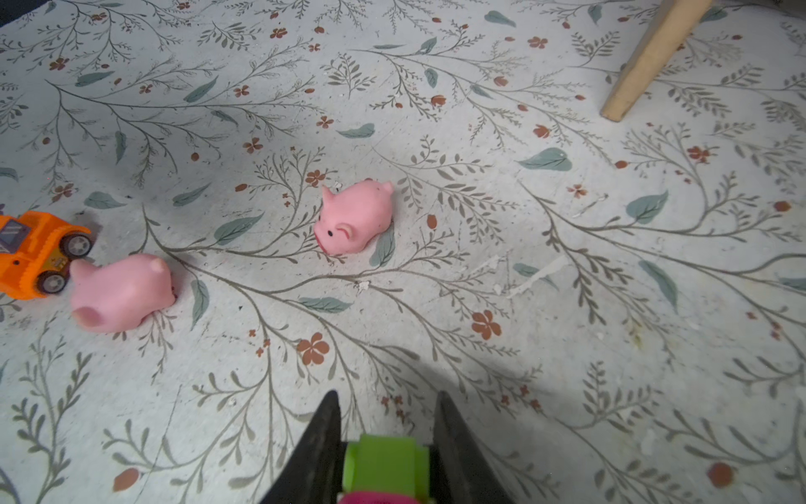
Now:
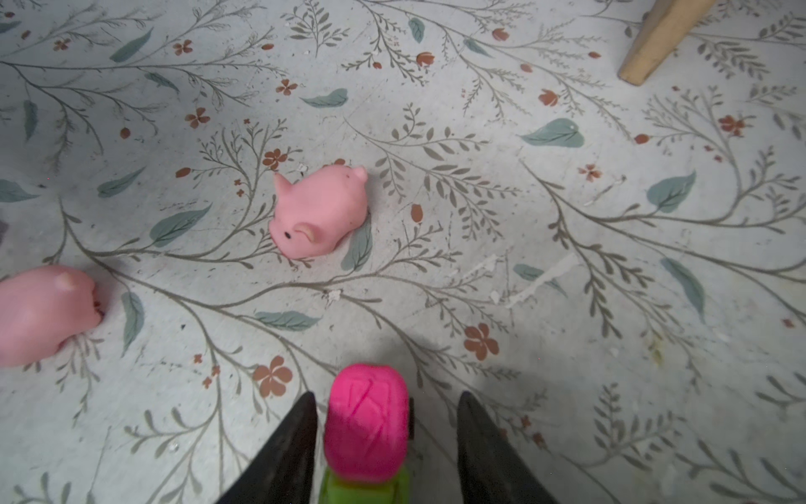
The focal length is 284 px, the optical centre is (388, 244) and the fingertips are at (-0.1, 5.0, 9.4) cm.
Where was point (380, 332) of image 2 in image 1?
[402, 315]
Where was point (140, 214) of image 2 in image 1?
[206, 219]
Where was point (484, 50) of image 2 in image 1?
[487, 93]
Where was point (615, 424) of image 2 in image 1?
[601, 395]
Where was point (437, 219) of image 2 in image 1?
[449, 226]
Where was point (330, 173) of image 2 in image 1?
[363, 186]
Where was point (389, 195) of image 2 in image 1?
[409, 207]
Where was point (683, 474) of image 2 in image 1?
[660, 437]
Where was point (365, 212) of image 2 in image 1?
[390, 219]
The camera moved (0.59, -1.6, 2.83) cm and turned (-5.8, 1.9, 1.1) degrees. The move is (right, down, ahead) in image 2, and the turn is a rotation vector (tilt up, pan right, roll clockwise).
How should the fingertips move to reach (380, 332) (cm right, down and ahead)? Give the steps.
Same point in image 1: (402, 315)
Lens distortion: small
Corrected for the turn = (402, 315) rotated by (5.8, -1.9, -1.1) degrees = (393, 285)
Disparity in y = 285 - 332 = -47 px
Pixels from centre = 285 - 244 = 41 px
Depth = (focal length * move down - pixels from centre * move ahead) / disparity = (284 * (-1.6) - 41 * 2.83) / (-47) = (-454.4 - 116.03) / (-47) = -570.43 / (-47) = 12.1 cm
Right of the camera: about -0.3 cm
Down from the camera: about 3.5 cm
From the fingertips = (right, down, depth) - fingertips = (-0.3, 3.5, 12.1) - (-0.1, 5.0, 9.4) = (-0.2, -1.5, 2.7) cm
If I closed now, would that point be between the fingertips? no
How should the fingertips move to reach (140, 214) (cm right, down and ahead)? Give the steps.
Same point in image 1: (206, 219)
Lens distortion: small
Corrected for the turn = (206, 219) rotated by (5.8, -1.9, -1.1) degrees = (189, 193)
Disparity in x = 189 - 140 = 49 px
Pixels from centre = 189 - 388 = -199 px
Depth = (focal length * move right - pixels from centre * move ahead) / disparity = (284 * 0.59 - (-199) * 2.83) / 49 = (167.56 - (-563.17)) / 49 = 730.73 / 49 = 14.9 cm
Right of the camera = (x - centre x) * depth / focal length = (140 - 388) * 14.9 / 284 = -13.0 cm
Down from the camera = (y - centre y) * depth / focal length = (214 - 244) * 14.9 / 284 = -1.6 cm
From the fingertips = (right, down, depth) - fingertips = (-13.0, -1.6, 14.9) - (-0.1, 5.0, 9.4) = (-12.9, -6.6, 5.5) cm
If I closed now, would that point be between the fingertips? no
